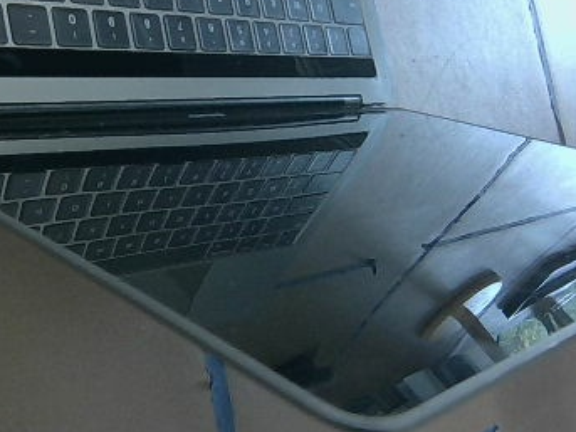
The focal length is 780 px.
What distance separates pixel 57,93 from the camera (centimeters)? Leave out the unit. 29.6
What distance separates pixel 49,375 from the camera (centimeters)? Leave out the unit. 28.6
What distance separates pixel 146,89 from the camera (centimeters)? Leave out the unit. 32.8
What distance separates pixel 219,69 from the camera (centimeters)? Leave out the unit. 36.1
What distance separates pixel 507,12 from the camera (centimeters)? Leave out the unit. 60.9
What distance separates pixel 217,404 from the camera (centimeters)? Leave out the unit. 34.1
